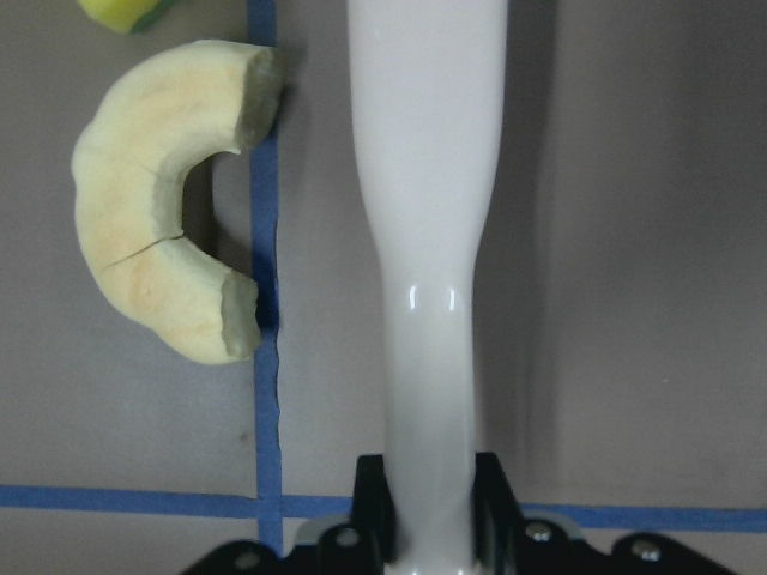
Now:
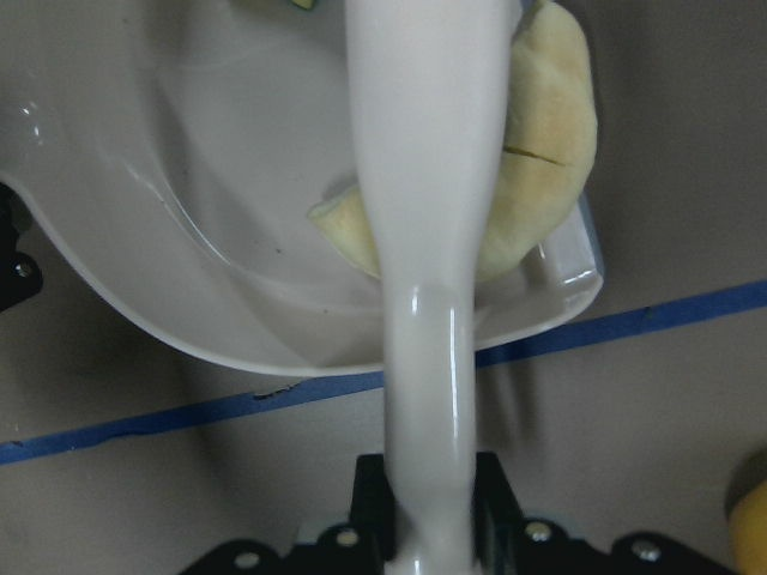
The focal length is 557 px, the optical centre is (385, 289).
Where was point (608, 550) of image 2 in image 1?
on the gripper
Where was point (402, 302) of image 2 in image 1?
moved
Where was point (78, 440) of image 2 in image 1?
out of view
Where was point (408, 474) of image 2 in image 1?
moved
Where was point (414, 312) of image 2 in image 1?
moved
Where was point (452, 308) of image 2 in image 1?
moved
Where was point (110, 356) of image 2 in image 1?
out of view
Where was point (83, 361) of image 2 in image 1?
out of view
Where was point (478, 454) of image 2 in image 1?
on the gripper
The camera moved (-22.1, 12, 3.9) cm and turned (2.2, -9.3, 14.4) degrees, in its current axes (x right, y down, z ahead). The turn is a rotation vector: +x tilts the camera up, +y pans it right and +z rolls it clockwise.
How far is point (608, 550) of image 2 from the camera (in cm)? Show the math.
Match in image 1: it moves with the camera, so can't triangulate
Estimated depth ≈ 22.4 cm
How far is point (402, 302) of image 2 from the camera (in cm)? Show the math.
Match in image 1: it moved, so can't triangulate
Estimated depth ≈ 14.0 cm
